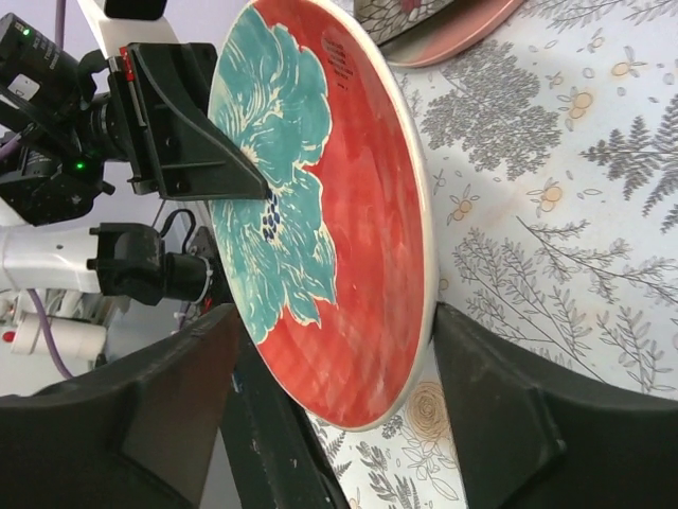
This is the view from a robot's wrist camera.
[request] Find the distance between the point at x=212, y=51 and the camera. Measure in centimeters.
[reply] about 28.7 cm
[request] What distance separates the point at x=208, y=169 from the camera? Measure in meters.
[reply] about 0.274 m
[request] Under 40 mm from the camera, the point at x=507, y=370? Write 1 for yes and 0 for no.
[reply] 0
